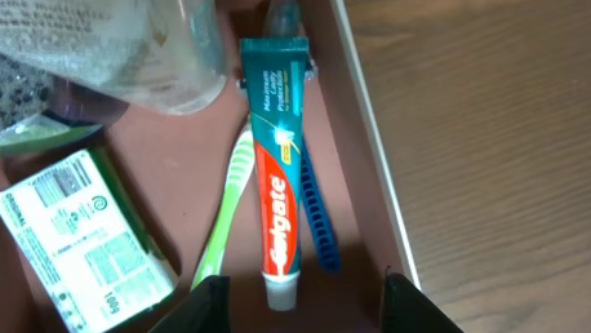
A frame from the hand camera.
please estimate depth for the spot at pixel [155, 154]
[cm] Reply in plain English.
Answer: The z-distance from the camera to the spot at pixel [155, 154] is 23.3 cm.
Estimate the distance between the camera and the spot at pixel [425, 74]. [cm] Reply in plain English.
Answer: Judging by eye, the spot at pixel [425, 74] is 24.4 cm from the camera.
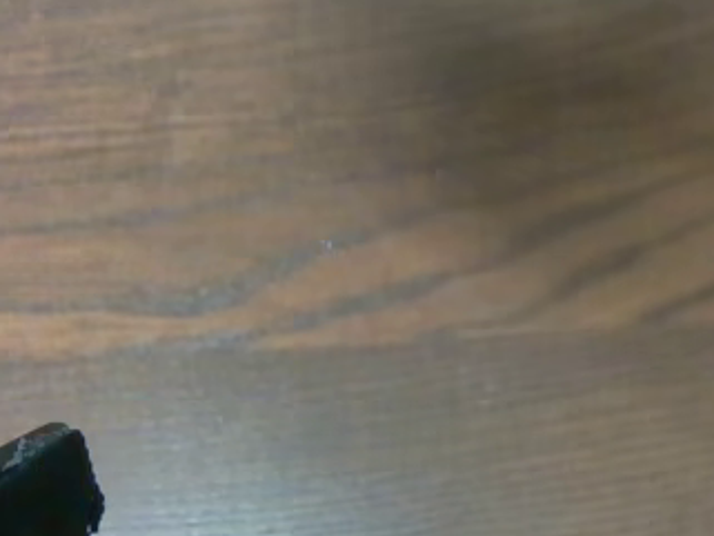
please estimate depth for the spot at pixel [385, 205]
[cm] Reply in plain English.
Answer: The z-distance from the camera to the spot at pixel [385, 205] is 27.1 cm.
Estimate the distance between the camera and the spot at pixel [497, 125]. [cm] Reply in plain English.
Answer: Judging by eye, the spot at pixel [497, 125] is 27.2 cm from the camera.
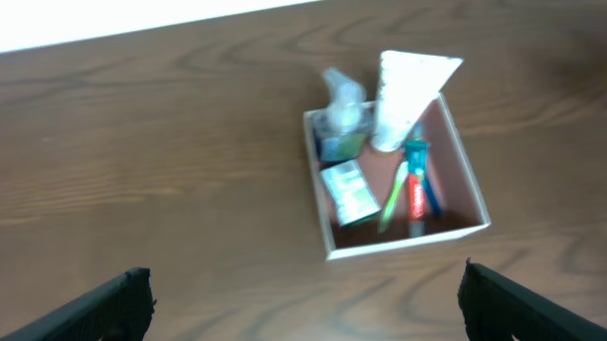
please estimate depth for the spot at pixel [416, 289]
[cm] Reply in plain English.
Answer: The z-distance from the camera to the spot at pixel [416, 289] is 44.2 cm.
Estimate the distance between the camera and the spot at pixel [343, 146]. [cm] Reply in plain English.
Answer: Judging by eye, the spot at pixel [343, 146] is 44.7 cm from the camera.
